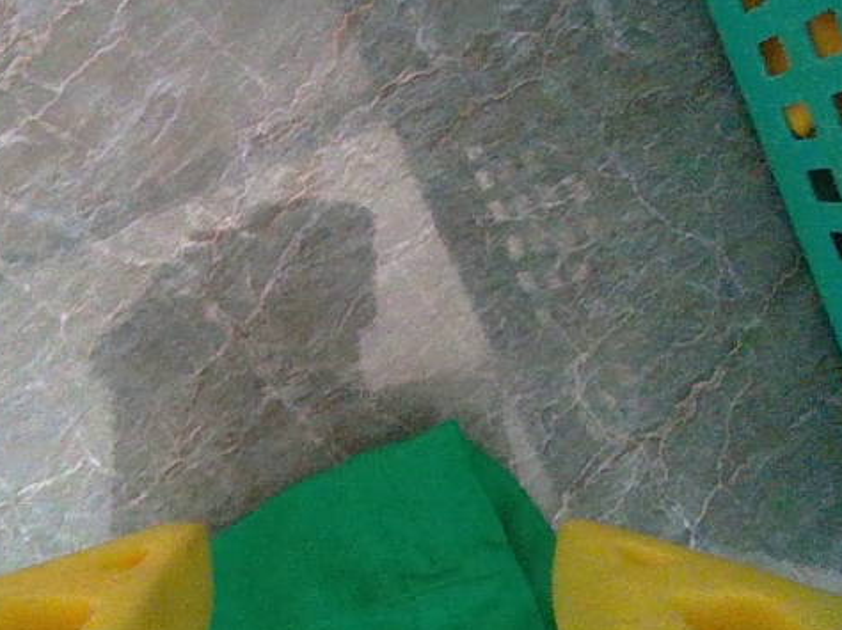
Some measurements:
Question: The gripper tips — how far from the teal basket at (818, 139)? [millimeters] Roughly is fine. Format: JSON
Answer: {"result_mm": 87}

